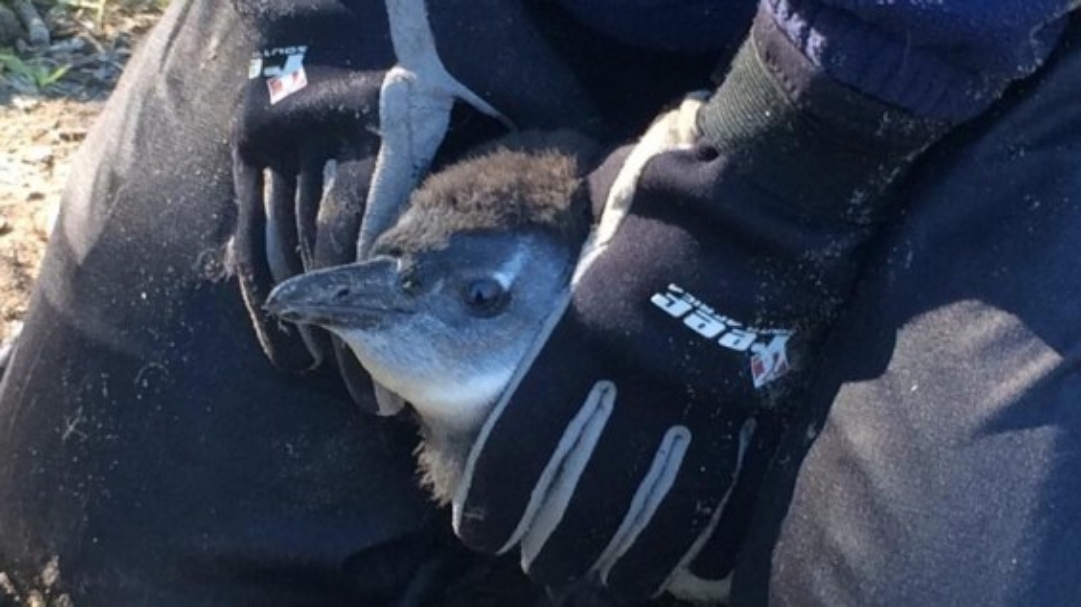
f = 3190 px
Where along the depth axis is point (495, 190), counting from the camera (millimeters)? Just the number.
1099
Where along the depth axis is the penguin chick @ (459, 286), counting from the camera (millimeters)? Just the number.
1085
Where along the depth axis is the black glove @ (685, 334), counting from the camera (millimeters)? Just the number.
1076
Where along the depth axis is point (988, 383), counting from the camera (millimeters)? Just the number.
1044
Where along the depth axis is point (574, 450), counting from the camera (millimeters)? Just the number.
1100
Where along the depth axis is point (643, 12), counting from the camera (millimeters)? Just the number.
1175
